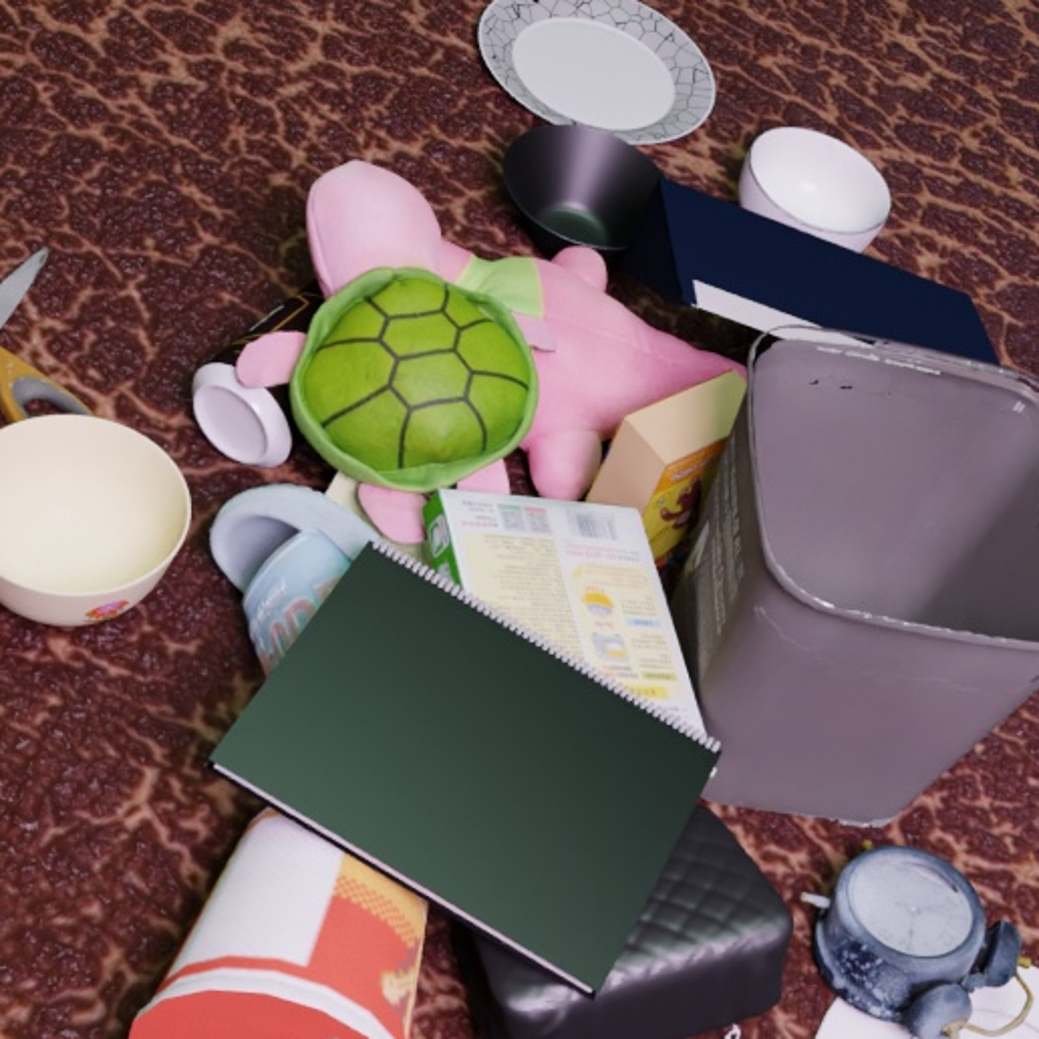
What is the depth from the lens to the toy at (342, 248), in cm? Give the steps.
Edges: (351, 162), (411, 544)
Physical size across the line of sight ≈ 22.0 cm
Size in pixels = √((411 − 351)² + (544 − 162)²) = 387 px
Focal length ≈ 1850 px
Distance = focal length × physical size / size in pixels = 1850 × 22.0 / 387 = 105.2 cm
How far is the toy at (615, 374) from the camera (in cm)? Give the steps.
Edges: (573, 246), (573, 499)
Physical size across the line of sight ≈ 16.0 cm
Size in pixels = 499 − 246 = 253 px
Distance = focal length × physical size / size in pixels = 1850 × 16.0 / 253 = 117.0 cm
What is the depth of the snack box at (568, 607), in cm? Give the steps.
Edges: (427, 557), (714, 739)
Physical size across the line of sight ≈ 18.1 cm
Size in pixels = √((714 − 427)² + (739 − 557)²) = 340 px
Distance = focal length × physical size / size in pixels = 1850 × 18.1 / 340 = 98.5 cm
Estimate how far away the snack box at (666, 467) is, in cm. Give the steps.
Edges: (738, 370), (655, 562)
Physical size across the line of sight ≈ 12.5 cm
Size in pixels = √((738 − 655)² + (562 − 370)²) = 209 px
Distance = focal length × physical size / size in pixels = 1850 × 12.5 / 209 = 110.6 cm
